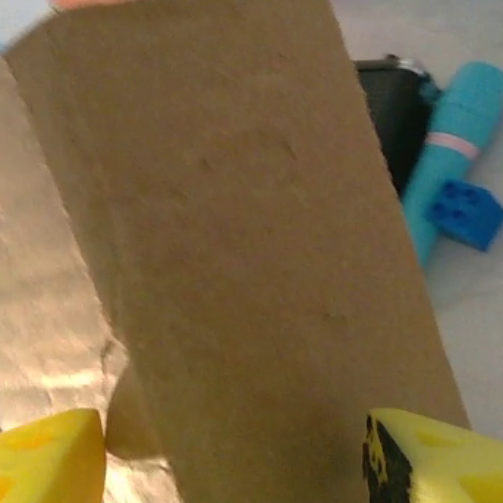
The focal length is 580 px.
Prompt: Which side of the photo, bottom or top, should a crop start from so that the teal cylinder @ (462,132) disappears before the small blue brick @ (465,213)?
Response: Top.

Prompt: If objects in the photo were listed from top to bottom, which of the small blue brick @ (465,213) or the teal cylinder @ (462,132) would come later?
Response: The small blue brick.

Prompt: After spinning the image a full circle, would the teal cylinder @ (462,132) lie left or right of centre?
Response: Right.

